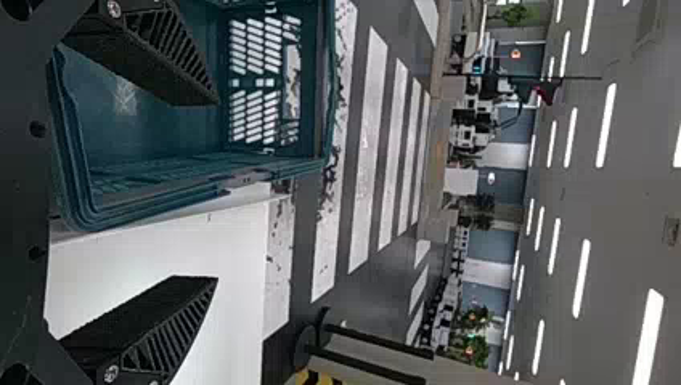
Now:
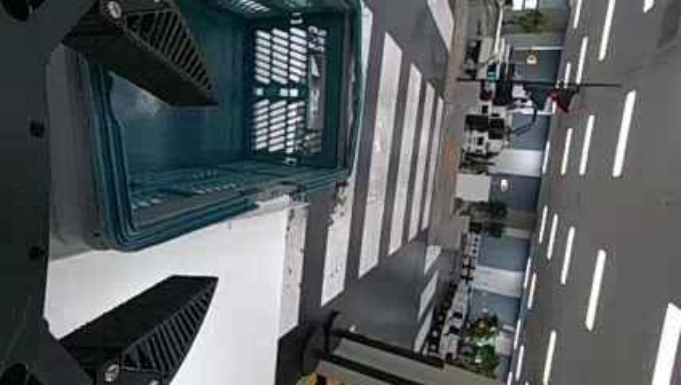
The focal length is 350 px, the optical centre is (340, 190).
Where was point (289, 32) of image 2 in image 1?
[264, 22]
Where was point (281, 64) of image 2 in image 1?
[257, 55]
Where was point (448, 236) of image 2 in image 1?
[438, 230]
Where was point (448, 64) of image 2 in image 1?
[434, 59]
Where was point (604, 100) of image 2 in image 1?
[586, 92]
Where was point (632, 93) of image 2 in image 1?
[612, 86]
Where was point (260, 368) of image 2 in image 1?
[246, 361]
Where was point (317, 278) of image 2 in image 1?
[306, 274]
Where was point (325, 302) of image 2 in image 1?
[315, 298]
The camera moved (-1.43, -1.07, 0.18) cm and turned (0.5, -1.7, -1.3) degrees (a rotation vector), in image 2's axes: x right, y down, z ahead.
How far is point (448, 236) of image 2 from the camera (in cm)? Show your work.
In image 1: (438, 230)
Lens distortion: small
Corrected for the turn = (438, 230) rotated by (-0.5, 1.7, 1.3) degrees = (448, 236)
Shift in x = 448 - 448 = 0 px, too small to triangulate
Estimated depth ≈ 654.2 cm
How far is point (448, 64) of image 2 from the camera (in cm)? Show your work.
In image 1: (434, 59)
Lens distortion: small
Corrected for the turn = (434, 59) rotated by (-0.5, 1.7, 1.3) degrees = (448, 64)
Shift in x = 448 - 448 = 0 px, too small to triangulate
Estimated depth ≈ 595.8 cm
